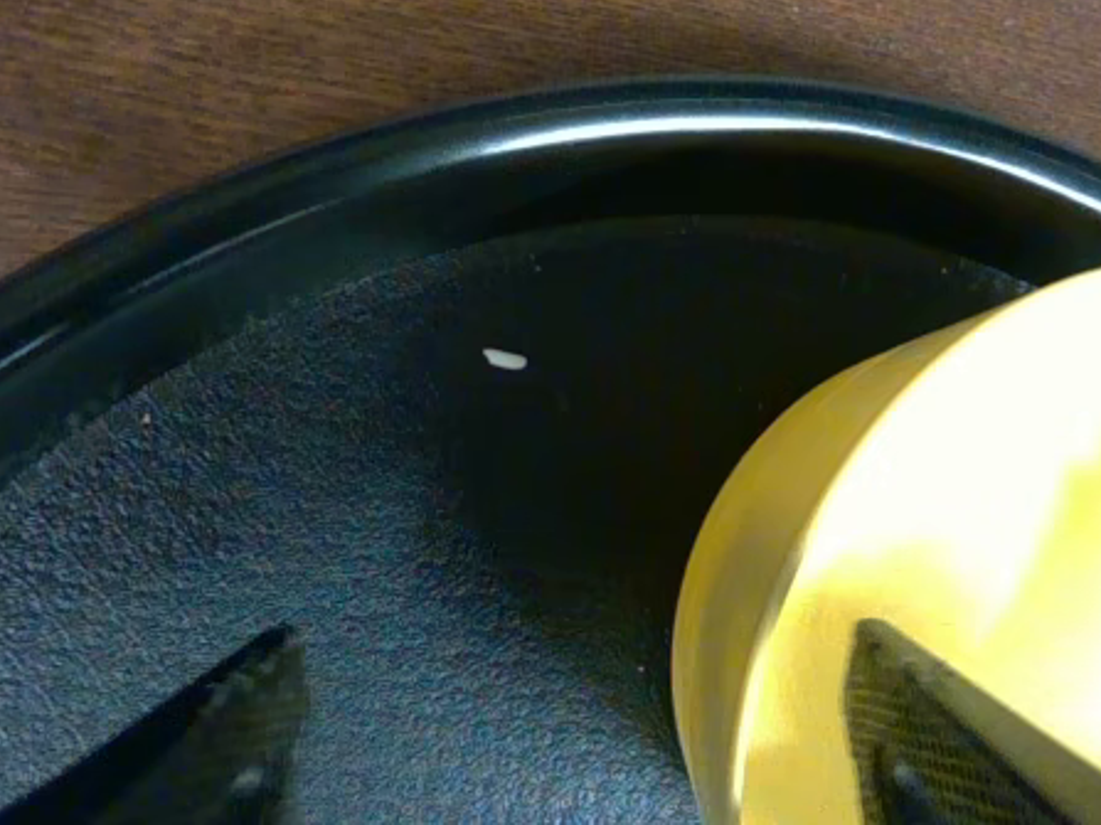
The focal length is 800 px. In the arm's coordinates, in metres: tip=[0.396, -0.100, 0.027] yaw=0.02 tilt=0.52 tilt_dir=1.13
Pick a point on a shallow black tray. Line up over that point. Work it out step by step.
Shallow black tray: at (375, 491)
Where the gripper would land: (524, 595)
Gap right in the picture: about -0.024 m
Gap up in the picture: about 0.017 m
Picture right, in the arm's axes = (cos(yaw), sin(yaw)) = (cos(0.02), sin(0.02)) = (1.000, 0.020)
Picture up, in the arm's axes = (-sin(yaw), cos(yaw)) = (-0.020, 1.000)
Move = gap right * picture right + gap up * picture up = -0.024 * (1.000, 0.020) + 0.017 * (-0.020, 1.000) = (-0.024, 0.017) m
Target = tip + move = (0.396, -0.100) + (-0.024, 0.017) = (0.372, -0.083) m
Length of the move = sqrt((-0.024)^2 + 0.017^2) = 0.029 m
Lined up before moving (within 0.02 m)? 0.029 >= 0.02, so no
